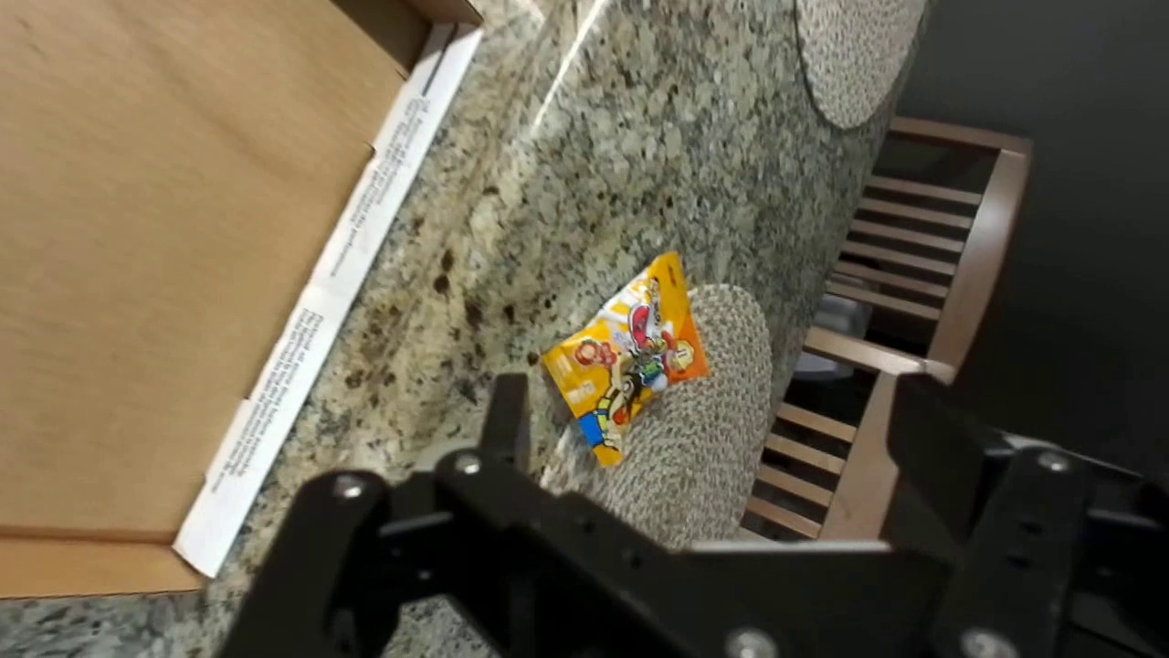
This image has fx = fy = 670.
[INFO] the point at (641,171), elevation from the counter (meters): 0.00
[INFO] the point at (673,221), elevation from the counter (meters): 0.00
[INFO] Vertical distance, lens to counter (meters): 0.22
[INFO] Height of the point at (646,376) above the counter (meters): 0.02
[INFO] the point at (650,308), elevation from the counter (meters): 0.02
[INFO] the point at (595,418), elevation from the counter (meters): 0.02
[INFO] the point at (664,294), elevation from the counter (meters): 0.02
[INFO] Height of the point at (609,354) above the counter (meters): 0.02
